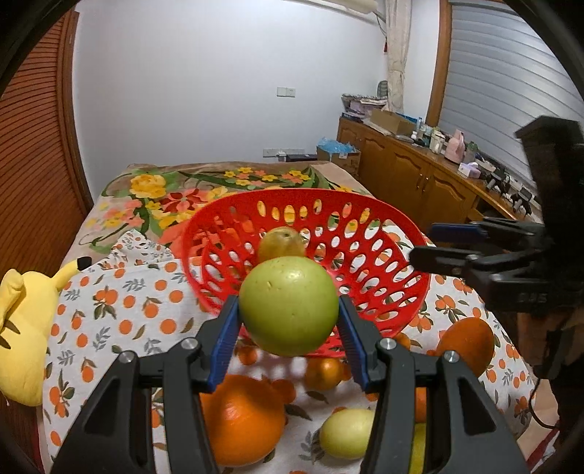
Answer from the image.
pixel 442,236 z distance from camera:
17.6 centimetres
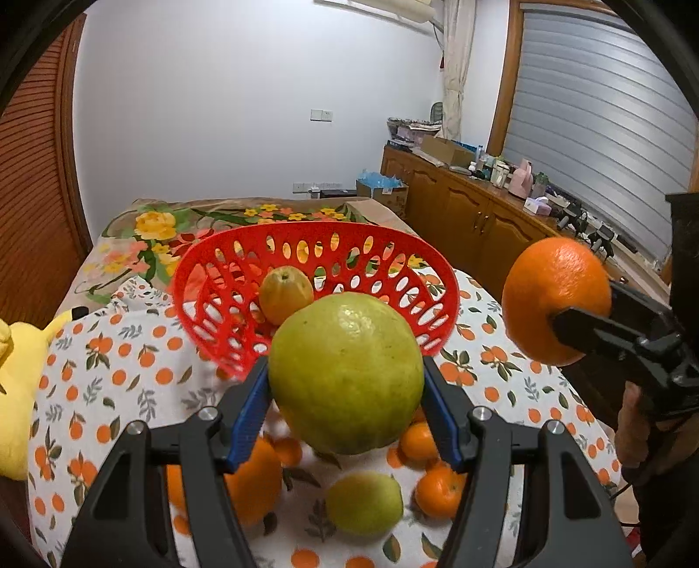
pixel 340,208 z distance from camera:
129.7 centimetres
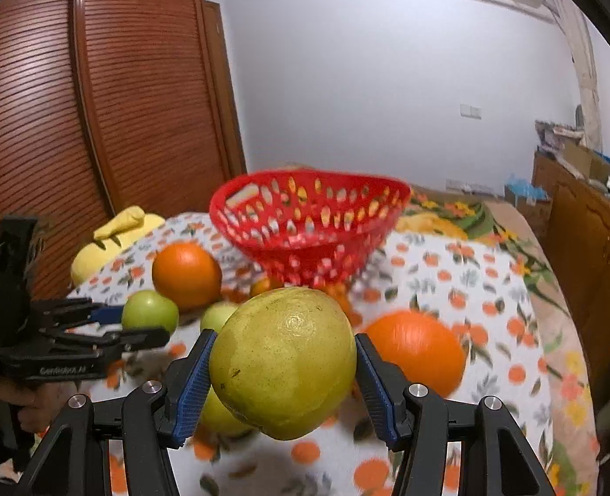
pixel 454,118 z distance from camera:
164.2 centimetres
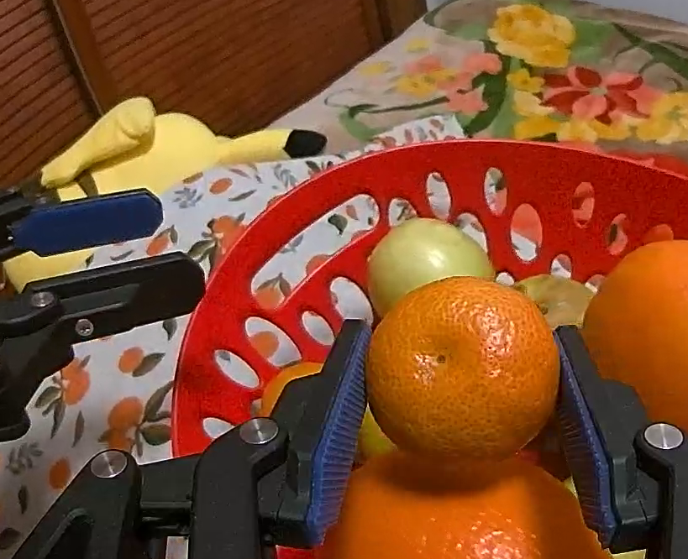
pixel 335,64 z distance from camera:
115.4 centimetres
